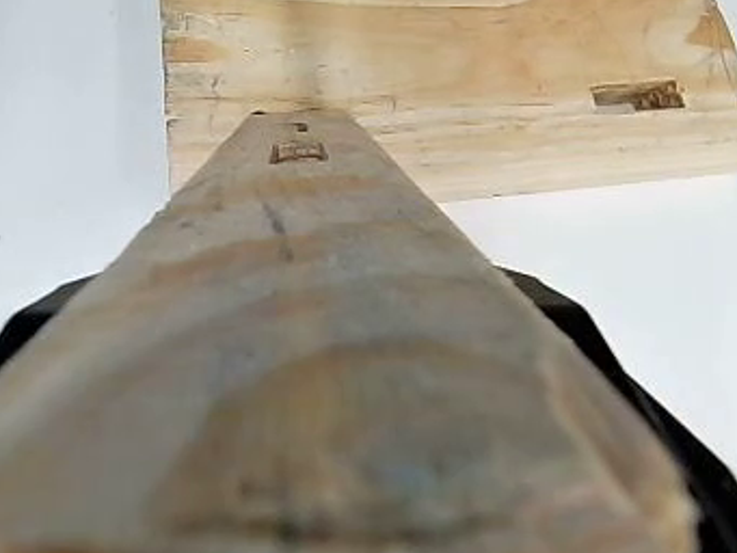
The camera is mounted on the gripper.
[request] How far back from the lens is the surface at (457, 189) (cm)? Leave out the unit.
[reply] 26.2
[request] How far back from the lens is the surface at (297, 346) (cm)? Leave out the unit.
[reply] 6.2
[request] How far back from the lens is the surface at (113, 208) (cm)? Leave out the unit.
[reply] 25.4
